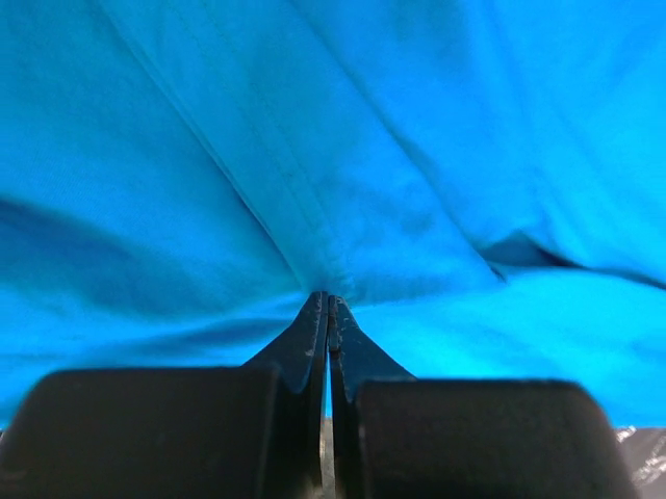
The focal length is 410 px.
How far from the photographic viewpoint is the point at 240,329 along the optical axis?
164 mm

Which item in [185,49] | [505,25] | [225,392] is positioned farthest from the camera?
[505,25]

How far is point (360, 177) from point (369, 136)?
0.55 inches

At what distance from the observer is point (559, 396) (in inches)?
1.28

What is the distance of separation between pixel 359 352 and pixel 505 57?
0.370ft

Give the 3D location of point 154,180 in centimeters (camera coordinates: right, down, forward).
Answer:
(-5.5, -2.2, 12.3)

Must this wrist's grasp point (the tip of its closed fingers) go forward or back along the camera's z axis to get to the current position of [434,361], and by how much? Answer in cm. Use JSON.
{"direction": "forward", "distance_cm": 6.2}

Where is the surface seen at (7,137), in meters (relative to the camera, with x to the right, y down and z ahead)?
(-0.087, -0.031, 0.106)

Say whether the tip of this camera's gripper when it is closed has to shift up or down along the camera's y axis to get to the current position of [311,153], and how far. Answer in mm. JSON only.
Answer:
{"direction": "up", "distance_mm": 52}

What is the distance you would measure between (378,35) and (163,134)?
7.1cm

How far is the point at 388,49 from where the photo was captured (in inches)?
4.93

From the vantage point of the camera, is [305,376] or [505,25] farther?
[505,25]

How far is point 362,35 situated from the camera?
0.397 feet

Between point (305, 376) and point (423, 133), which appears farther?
point (423, 133)

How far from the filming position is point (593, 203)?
180 millimetres

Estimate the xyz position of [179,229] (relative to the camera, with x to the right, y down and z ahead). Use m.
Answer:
(-0.051, -0.008, 0.132)

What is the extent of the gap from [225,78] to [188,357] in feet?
0.354

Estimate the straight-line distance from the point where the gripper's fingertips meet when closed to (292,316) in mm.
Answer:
24

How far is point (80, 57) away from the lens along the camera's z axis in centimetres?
10.3

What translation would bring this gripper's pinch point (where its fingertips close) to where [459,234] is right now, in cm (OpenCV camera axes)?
(5.1, -2.7, 1.1)

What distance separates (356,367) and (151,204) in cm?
8.5

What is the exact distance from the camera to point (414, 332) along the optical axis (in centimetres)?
19.6

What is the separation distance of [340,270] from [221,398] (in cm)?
12.3

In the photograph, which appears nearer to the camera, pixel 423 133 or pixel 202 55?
pixel 202 55

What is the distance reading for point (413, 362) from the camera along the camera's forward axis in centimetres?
21.0

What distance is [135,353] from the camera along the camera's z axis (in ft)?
0.519

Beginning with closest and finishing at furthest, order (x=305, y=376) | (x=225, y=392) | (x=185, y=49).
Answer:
1. (x=225, y=392)
2. (x=305, y=376)
3. (x=185, y=49)
